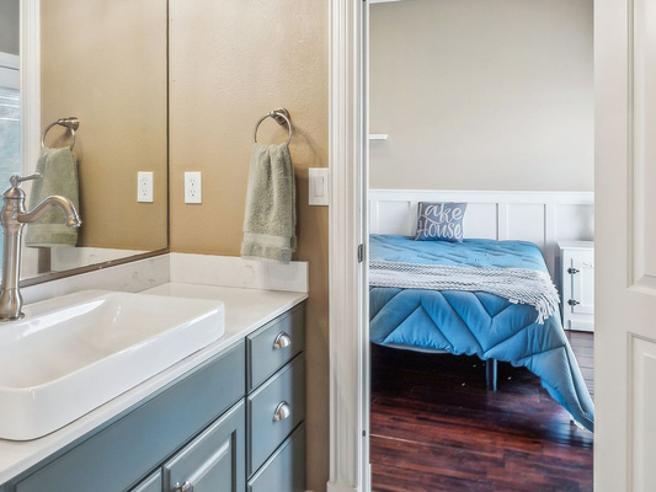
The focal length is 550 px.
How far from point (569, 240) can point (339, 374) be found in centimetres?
341

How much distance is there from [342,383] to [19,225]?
3.45 ft

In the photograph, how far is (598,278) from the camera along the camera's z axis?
4.79 ft

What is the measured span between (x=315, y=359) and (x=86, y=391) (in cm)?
99

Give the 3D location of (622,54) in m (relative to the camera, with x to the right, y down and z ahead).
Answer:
(0.73, -0.48, 1.31)

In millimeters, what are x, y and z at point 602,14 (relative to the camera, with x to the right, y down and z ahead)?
(711, -603, 1357)

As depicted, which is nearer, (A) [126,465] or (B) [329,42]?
(A) [126,465]

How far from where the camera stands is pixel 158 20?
1855mm

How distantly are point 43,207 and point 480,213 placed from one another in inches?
163

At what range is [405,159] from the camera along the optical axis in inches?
204

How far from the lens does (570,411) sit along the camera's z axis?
2585 mm

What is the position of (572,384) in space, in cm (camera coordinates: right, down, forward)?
(112, 62, 257)

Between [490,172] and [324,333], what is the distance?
11.7 feet

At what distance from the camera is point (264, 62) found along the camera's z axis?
178 cm

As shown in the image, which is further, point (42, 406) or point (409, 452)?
point (409, 452)

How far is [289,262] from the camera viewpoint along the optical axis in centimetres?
180

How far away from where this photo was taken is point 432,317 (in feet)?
9.75

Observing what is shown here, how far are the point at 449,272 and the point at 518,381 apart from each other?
0.72 meters

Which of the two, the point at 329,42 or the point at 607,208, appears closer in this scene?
the point at 607,208

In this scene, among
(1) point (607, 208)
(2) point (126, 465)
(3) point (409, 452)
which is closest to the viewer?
(2) point (126, 465)

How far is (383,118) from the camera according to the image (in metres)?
5.18

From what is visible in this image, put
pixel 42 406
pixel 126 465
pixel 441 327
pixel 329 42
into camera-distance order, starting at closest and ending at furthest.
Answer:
pixel 42 406
pixel 126 465
pixel 329 42
pixel 441 327

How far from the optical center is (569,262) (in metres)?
4.13
